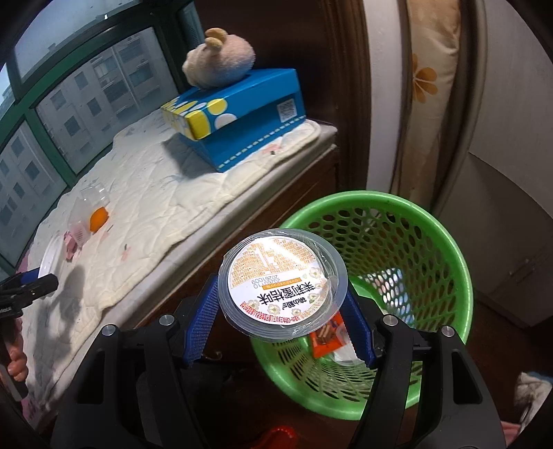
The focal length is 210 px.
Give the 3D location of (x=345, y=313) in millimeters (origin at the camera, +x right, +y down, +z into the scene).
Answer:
(34, 46, 97)

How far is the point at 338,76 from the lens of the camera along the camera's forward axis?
0.228 metres

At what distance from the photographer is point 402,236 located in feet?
0.925

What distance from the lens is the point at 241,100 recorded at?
21.2cm

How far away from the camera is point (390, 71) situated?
13.30 inches

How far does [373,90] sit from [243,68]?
25.5 cm

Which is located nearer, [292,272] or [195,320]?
[195,320]

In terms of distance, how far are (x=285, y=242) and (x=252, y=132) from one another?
181mm

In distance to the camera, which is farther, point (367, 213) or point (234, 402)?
point (234, 402)

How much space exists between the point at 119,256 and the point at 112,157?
0.512 meters

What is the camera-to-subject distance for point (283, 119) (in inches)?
10.58

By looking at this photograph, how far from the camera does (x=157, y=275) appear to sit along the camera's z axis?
0.194 metres

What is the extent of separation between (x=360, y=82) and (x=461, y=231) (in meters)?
0.498

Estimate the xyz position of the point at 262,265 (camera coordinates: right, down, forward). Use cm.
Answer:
(-0.9, 2.4, 11.8)

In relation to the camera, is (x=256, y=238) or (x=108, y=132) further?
(x=108, y=132)

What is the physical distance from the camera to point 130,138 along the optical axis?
1.838 ft

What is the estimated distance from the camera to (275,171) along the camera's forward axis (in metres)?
0.250

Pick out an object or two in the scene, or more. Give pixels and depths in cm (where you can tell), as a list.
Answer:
- green mesh basket (432, 221)
- quilted mattress (145, 214): 25.2 cm
- printed label (282, 285): 10.9 cm
